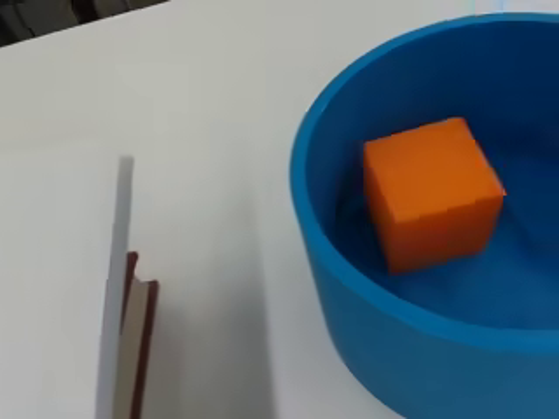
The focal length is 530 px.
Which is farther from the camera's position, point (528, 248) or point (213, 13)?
point (213, 13)

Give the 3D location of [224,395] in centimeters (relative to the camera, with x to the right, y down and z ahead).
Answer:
(-3.0, 9.6, 27.5)

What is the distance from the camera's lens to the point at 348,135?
256 millimetres

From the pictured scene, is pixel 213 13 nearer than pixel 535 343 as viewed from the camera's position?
No

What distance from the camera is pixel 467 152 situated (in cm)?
25.8

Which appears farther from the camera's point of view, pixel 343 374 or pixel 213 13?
pixel 213 13

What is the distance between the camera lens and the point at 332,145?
0.248 metres

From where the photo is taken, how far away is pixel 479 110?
0.273m

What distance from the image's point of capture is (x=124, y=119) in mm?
425

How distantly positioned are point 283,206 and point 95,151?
0.446 ft

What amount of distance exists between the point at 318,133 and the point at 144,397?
6.59 inches

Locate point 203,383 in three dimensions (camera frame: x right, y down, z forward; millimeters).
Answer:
(-41, 92, 281)

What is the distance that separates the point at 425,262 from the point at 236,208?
0.418 feet

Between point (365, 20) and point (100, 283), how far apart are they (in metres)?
0.336

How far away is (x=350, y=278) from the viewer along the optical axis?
0.588 feet

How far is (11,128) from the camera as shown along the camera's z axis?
17.55 inches

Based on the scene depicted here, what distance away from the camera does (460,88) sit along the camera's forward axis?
263 millimetres
